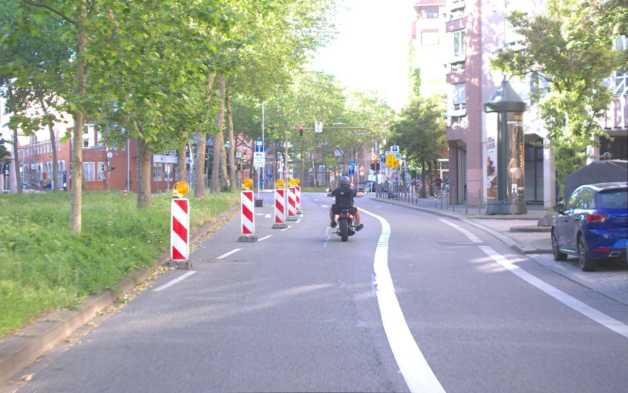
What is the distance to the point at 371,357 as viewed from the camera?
9.53 metres

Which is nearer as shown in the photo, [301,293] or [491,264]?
[301,293]

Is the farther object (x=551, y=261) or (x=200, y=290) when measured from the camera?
(x=551, y=261)

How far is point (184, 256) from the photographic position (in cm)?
1890

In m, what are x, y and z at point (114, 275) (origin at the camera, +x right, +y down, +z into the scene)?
(-2.48, 1.04, 14.09)

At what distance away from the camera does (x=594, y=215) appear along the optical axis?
729 inches

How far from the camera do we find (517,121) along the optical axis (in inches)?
1704

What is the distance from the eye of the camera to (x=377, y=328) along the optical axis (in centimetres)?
1153

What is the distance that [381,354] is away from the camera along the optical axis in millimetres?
9827

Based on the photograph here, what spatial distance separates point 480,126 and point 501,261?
35511 millimetres

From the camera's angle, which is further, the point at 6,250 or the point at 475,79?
the point at 475,79

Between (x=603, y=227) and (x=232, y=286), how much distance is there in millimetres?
6283

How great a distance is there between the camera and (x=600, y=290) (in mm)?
15950

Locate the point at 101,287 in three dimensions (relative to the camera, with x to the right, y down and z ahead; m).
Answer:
(-2.45, 1.10, 13.05)

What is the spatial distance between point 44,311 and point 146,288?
4.64 meters

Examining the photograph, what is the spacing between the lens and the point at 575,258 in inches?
821

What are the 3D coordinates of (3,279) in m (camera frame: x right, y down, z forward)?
(-3.20, 0.89, 11.59)

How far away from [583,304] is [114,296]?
5780 mm

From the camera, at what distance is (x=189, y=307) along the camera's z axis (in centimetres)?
1328

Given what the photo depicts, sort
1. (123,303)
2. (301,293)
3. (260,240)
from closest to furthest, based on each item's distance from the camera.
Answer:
(123,303)
(301,293)
(260,240)

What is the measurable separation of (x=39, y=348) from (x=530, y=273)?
1110 centimetres

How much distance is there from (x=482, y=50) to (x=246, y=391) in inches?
1941

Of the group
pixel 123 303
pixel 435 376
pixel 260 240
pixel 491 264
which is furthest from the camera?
pixel 260 240
